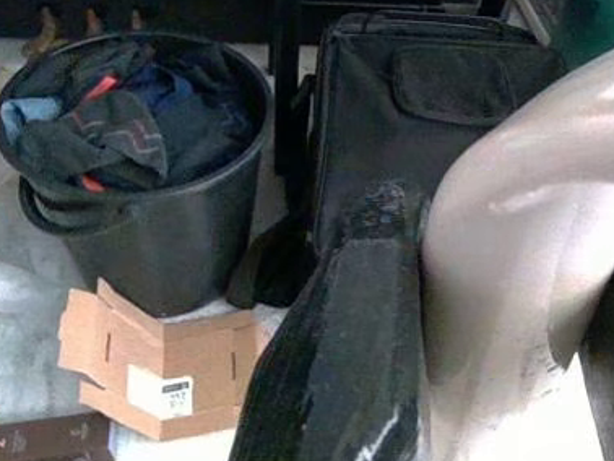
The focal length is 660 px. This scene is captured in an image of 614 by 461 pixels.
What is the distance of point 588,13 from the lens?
107.5cm

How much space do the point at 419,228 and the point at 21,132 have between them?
0.70 m

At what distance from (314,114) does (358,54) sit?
156mm

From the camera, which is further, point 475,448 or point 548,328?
point 475,448

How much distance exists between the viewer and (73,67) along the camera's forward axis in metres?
0.75

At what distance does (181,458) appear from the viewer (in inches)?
30.33

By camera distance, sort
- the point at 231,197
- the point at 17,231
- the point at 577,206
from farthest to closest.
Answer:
the point at 17,231
the point at 231,197
the point at 577,206

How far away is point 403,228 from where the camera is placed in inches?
2.92

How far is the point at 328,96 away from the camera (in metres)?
0.82

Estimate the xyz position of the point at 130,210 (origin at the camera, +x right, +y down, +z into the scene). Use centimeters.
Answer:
(-17.0, -2.1, 66.7)

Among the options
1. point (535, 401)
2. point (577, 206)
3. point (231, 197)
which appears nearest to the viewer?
point (577, 206)

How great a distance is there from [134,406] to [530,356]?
737 mm

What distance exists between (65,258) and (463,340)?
91.9 cm

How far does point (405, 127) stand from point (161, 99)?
0.944 feet

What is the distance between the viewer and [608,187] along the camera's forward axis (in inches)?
2.20

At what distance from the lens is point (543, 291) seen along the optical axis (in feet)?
0.21

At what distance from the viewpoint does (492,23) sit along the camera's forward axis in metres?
0.94

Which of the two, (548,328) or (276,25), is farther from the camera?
(276,25)

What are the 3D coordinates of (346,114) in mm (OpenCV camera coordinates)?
(51, -146, 808)

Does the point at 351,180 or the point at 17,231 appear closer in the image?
the point at 351,180

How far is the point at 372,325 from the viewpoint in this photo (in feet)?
0.20

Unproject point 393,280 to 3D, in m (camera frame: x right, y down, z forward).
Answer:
(0.009, 0.005, 0.066)

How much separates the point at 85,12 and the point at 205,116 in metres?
0.52
